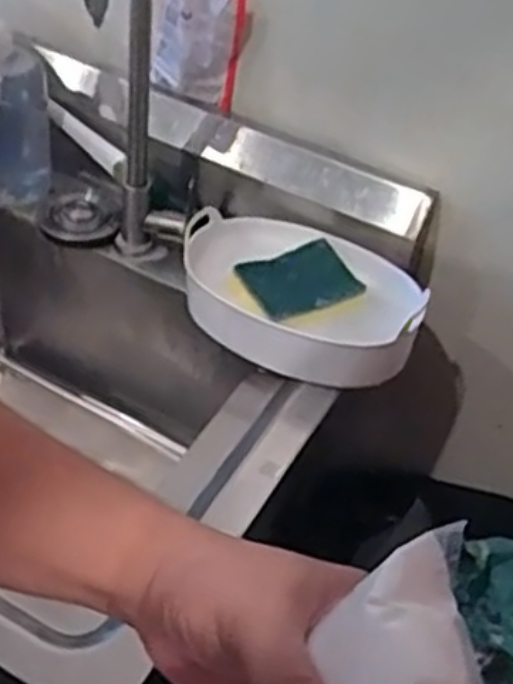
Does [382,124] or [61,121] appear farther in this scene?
[61,121]

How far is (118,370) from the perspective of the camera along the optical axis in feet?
3.348

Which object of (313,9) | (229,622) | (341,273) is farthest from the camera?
(341,273)

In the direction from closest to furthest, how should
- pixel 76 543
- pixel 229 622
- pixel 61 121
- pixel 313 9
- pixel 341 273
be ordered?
1. pixel 229 622
2. pixel 76 543
3. pixel 313 9
4. pixel 341 273
5. pixel 61 121

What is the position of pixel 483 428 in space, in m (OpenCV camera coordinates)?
(0.231, 0.088, 0.914)

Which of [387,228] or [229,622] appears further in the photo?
[387,228]

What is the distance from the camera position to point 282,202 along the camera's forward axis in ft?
2.659

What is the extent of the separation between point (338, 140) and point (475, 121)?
140 millimetres

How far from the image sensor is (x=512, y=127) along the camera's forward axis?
69.5 centimetres

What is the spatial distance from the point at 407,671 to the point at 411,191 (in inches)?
21.31

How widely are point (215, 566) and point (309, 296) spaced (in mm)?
417

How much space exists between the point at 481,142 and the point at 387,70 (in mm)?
96

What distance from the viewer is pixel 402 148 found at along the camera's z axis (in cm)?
76.8

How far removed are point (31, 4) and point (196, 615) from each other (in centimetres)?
73.1

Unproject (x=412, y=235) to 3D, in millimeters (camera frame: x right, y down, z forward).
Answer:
(134, -92, 777)

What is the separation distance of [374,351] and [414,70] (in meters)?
0.218

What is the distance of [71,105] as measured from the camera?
2.863 feet

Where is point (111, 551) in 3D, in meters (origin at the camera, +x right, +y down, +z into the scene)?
(-0.061, 0.088, 0.374)

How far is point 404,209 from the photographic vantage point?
77.6 centimetres

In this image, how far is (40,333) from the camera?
1.053 metres

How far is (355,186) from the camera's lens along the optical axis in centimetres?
78.2

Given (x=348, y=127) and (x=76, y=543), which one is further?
(x=348, y=127)

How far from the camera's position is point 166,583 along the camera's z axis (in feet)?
1.190
